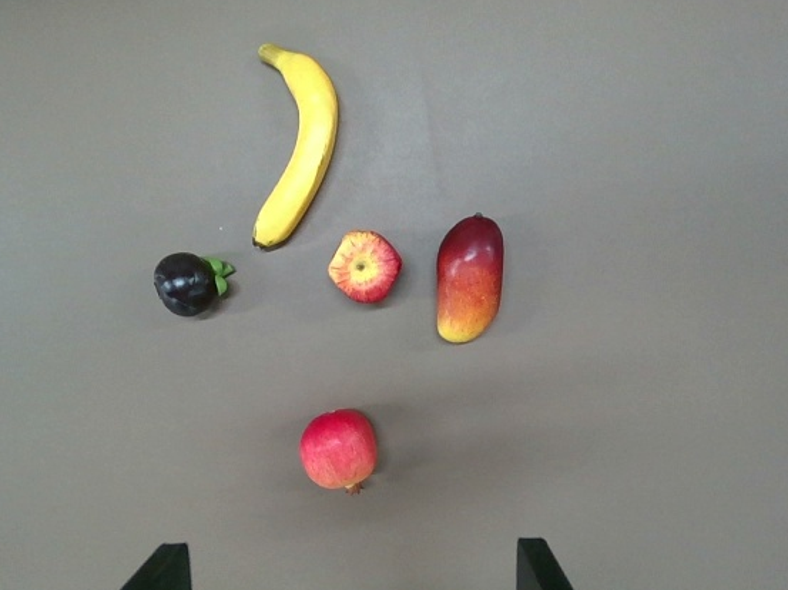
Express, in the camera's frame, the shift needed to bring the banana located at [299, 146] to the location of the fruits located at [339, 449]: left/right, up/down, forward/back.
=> 3.5 cm to the right, then 28.4 cm down, then 2.5 cm forward
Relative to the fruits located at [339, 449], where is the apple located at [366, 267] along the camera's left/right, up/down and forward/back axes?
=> 2.7 cm to the right, then 17.2 cm up, then 2.9 cm back
